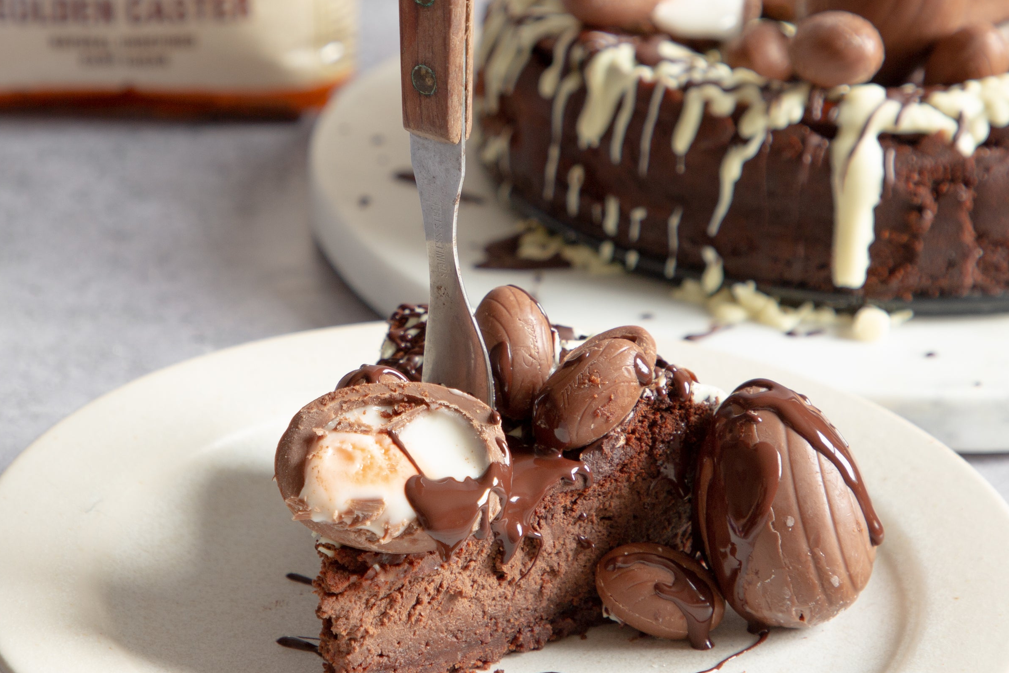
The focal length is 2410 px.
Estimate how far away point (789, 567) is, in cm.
50.0
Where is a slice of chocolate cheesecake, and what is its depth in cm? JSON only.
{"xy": [484, 501], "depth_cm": 49.5}
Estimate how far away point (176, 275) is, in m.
0.713
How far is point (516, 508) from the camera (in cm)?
50.6
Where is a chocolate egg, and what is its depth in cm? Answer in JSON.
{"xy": [781, 509], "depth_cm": 50.3}
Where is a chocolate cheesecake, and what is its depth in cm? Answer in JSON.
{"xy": [877, 73], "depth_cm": 67.5}
